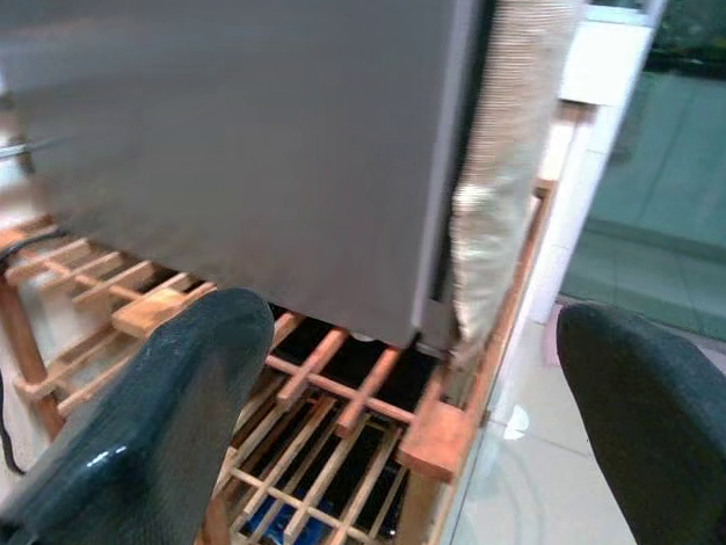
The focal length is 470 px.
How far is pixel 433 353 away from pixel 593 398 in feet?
0.900

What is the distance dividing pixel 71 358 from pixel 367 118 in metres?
0.485

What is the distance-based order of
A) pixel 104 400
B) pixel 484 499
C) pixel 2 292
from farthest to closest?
1. pixel 484 499
2. pixel 2 292
3. pixel 104 400

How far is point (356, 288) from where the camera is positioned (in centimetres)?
36.0

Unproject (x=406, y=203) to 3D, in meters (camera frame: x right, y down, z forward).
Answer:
(0.028, -0.044, 0.302)

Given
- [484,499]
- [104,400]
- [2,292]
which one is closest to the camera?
[104,400]

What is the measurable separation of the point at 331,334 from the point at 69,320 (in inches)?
13.69

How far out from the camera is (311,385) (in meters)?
0.357

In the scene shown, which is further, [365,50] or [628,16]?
[628,16]

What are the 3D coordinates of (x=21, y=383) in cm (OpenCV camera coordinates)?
(-37.8, 12.3, 52.4)

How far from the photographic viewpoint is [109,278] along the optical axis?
1.545 feet

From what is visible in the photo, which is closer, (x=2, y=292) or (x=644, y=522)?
(x=644, y=522)

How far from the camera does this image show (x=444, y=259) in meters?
0.313

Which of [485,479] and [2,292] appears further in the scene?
[485,479]

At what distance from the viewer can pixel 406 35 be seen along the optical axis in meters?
0.250

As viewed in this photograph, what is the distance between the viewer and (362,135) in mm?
291

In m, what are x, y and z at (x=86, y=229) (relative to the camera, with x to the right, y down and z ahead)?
(-0.279, -0.044, 0.477)

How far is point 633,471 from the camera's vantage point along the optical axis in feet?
0.241

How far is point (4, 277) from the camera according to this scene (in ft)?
1.487

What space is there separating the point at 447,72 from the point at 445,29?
2.1 cm

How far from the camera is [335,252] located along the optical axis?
1.147ft

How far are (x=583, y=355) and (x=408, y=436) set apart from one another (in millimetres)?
246

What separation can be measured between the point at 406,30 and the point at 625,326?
0.217 m
